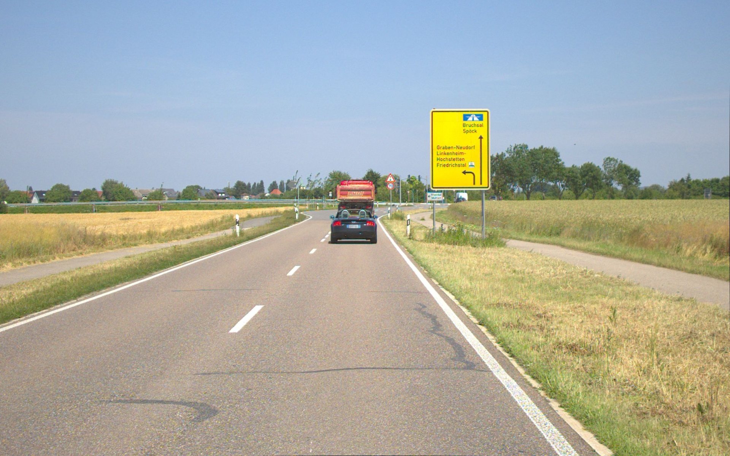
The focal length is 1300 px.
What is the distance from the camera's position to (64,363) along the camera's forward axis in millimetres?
12453

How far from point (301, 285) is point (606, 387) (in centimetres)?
1373

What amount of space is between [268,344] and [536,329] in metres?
3.39

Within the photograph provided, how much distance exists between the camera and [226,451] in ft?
26.4

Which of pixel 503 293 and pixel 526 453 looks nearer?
pixel 526 453

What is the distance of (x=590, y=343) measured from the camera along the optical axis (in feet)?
46.6

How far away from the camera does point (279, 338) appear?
14.7m

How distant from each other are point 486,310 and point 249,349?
18.0 ft

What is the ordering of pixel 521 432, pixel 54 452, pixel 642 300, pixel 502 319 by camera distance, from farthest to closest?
pixel 642 300, pixel 502 319, pixel 521 432, pixel 54 452

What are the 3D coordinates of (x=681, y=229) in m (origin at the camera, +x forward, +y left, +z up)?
(47.98, -11.76, -0.21)

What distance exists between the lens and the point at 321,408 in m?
9.76

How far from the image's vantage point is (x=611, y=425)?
879 cm

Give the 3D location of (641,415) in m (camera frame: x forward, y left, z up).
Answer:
(9.18, -1.96, -1.35)

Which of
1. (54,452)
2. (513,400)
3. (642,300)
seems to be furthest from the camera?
(642,300)

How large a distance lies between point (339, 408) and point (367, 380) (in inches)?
61.3

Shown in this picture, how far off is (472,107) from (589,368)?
39.7 m

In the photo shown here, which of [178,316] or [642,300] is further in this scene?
[642,300]

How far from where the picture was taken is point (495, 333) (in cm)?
1562

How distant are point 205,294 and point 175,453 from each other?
13.8 meters

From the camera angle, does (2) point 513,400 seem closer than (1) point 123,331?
Yes

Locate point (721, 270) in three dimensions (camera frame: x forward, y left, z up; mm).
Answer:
(31822, -8778, -1152)

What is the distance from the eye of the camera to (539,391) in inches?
419

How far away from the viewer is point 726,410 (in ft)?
29.5
